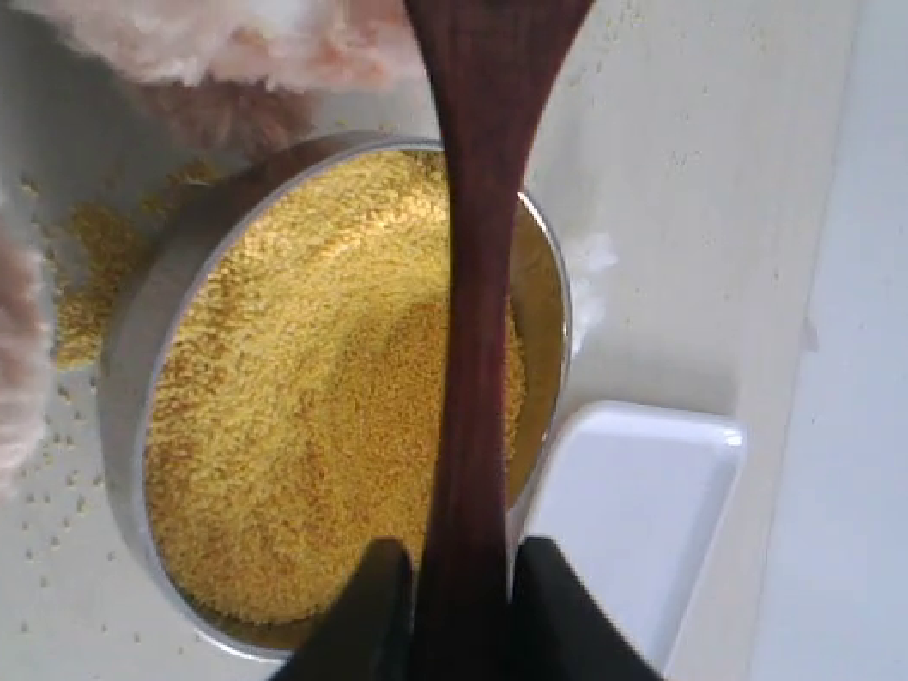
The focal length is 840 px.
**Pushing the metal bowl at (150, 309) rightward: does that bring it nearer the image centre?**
yes

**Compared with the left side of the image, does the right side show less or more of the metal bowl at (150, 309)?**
less

